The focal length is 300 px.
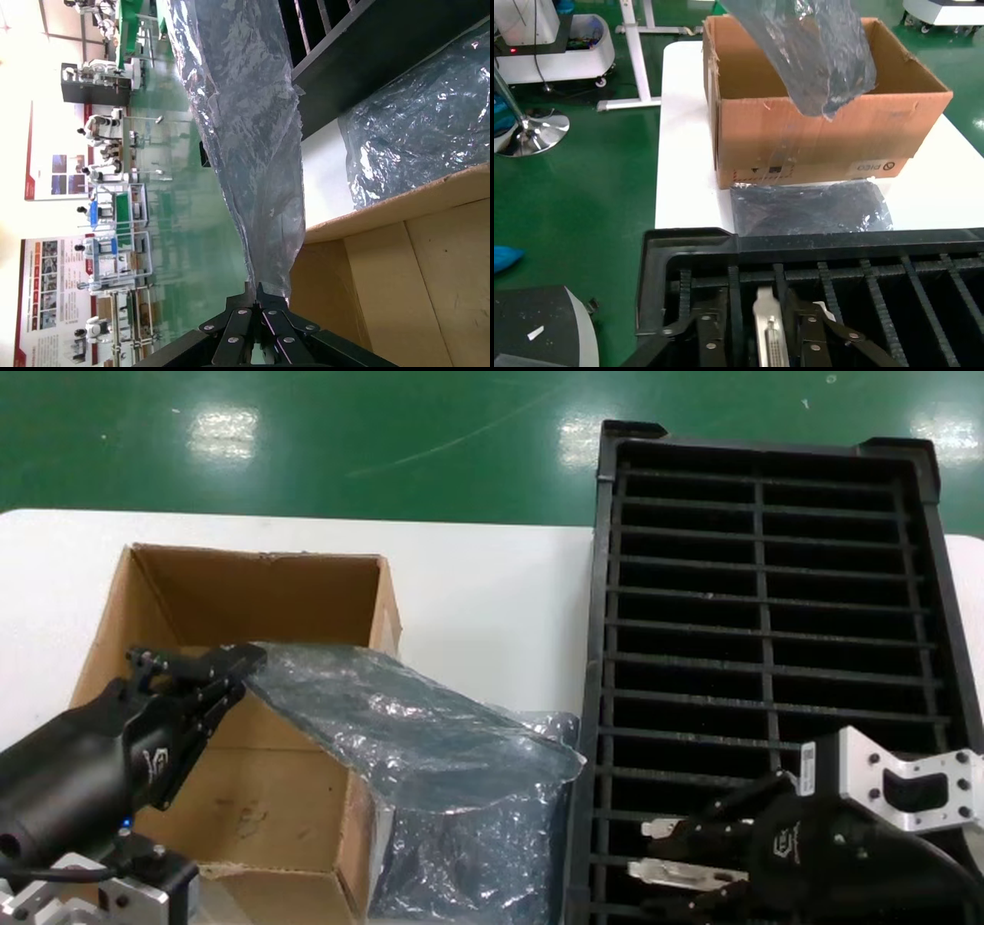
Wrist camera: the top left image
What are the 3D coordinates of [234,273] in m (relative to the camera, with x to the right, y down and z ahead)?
(-0.076, 0.841, 2.764)

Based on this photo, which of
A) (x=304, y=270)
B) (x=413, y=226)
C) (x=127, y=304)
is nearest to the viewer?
(x=413, y=226)

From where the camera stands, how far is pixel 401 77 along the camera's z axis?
40.9 cm

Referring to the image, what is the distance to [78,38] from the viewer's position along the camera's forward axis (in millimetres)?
6796

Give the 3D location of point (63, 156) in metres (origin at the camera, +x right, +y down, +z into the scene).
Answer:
(-3.980, -0.572, 6.627)

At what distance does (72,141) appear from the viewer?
6.713 m

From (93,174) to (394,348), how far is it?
22.310 ft

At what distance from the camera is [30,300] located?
236.00 inches

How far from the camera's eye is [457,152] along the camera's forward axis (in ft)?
1.151

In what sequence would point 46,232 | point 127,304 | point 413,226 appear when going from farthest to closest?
point 46,232 > point 127,304 > point 413,226

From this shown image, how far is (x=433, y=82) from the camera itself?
0.373m

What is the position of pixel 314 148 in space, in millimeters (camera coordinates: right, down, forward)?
(137, -64, 576)

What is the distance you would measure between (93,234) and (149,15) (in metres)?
4.487

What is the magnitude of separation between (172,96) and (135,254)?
3.361m

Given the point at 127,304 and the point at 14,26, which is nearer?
the point at 127,304

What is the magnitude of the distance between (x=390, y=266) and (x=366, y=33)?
31.6 centimetres

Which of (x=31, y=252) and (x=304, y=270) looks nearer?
(x=304, y=270)

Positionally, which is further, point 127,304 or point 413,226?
point 127,304

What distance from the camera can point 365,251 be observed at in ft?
1.548

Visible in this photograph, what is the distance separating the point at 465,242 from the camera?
1.134 feet

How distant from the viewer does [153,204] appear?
5823mm

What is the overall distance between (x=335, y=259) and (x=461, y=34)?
350 millimetres

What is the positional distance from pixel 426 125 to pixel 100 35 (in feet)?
25.957
